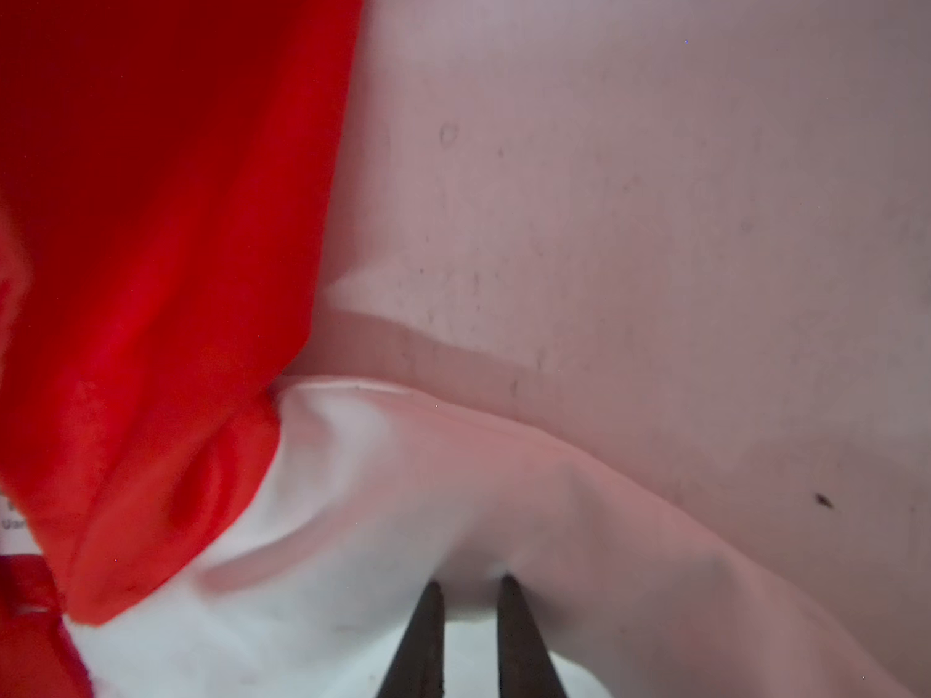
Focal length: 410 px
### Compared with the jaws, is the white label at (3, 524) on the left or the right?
left

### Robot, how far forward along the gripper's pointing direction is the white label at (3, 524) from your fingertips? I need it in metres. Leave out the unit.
0.016

